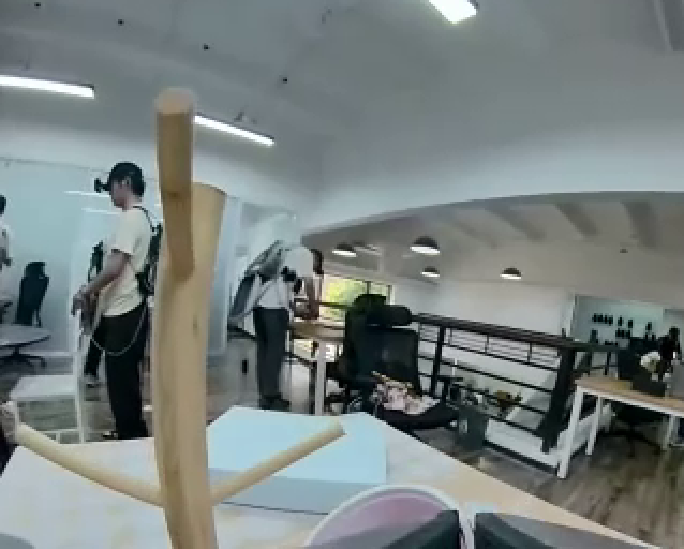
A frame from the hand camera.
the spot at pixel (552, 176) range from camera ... 2.45 m
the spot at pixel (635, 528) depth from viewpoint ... 0.92 m
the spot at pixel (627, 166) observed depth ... 1.90 m
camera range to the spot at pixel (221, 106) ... 5.11 m
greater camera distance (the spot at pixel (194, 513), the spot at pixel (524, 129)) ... the spot at pixel (524, 129)
